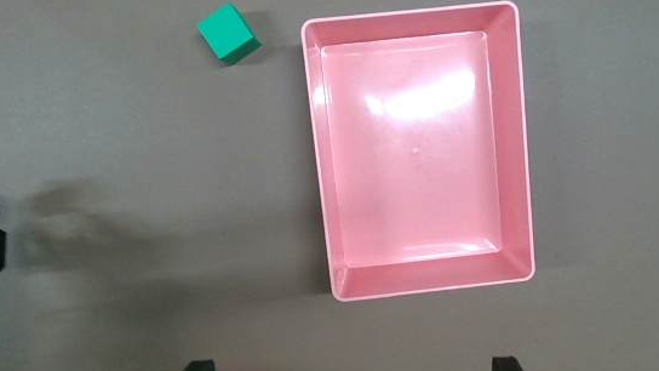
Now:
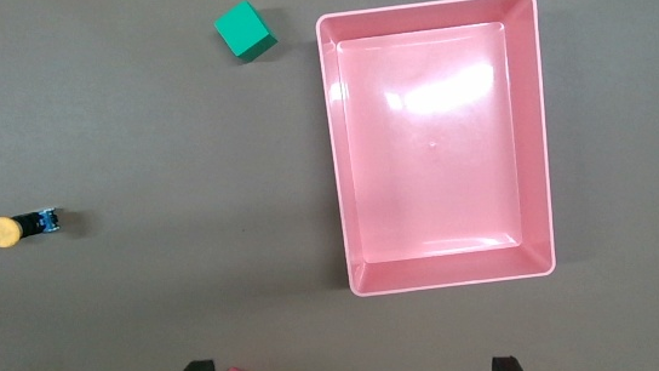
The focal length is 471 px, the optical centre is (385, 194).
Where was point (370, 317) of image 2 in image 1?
[350, 322]
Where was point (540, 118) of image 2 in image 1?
[521, 126]
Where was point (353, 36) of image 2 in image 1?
[337, 42]
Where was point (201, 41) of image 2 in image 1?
[183, 43]
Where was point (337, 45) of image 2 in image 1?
[321, 50]
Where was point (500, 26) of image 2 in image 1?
[483, 35]
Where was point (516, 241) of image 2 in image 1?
[496, 247]
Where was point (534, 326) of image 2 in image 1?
[514, 331]
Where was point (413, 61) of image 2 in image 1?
[397, 67]
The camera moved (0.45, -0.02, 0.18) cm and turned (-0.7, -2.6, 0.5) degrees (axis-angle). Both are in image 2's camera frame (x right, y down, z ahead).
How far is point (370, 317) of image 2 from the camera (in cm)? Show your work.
Match in image 1: (350, 322)
Lens distortion: small
Without the rotation = (350, 322) rotated by (0.7, 2.6, -0.5) degrees = (373, 316)
Parallax in x = 373 - 370 = 3 px, too small to triangulate
Depth ≈ 65.7 cm
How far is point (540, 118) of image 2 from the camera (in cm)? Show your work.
Match in image 1: (521, 126)
Lens distortion: small
Without the rotation = (521, 126) rotated by (0.7, 2.6, -0.5) degrees = (544, 118)
Parallax in x = 544 - 540 = 4 px, too small to triangulate
Depth ≈ 52.7 cm
